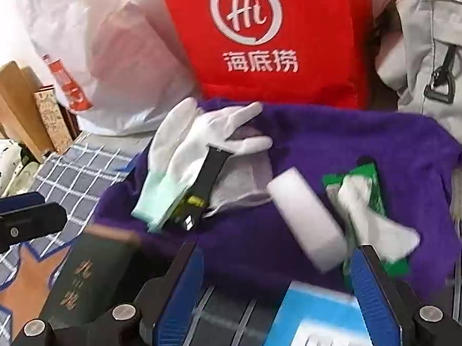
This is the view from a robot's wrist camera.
(1) From the camera's angle, does the white plastic roll head right if it's pushed away from the glove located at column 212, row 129?
Solution: Yes.
(2) To drag a cursor across this photo from the white plastic roll to the glove, which way would you move the mouse, left or right?
Solution: Left.
